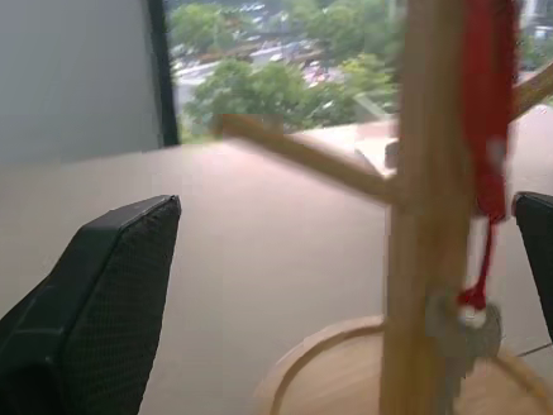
The nearer to the camera, of the red keychain @ column 490, row 113 and the surface at column 79, row 339, is the surface at column 79, row 339.
From the viewpoint of this photo, the surface at column 177, row 80 is 0.785 metres away.
Of the surface at column 311, row 399 and the surface at column 115, row 247, the shallower in depth is the surface at column 115, row 247.
Straight-line distance, the surface at column 453, row 234 to the red keychain @ column 490, row 113: 0.044 metres.
The surface at column 453, row 234 has a depth from the camera of 0.158 metres.
In this image, the depth of the surface at column 157, row 257 is roughly 0.088 metres.
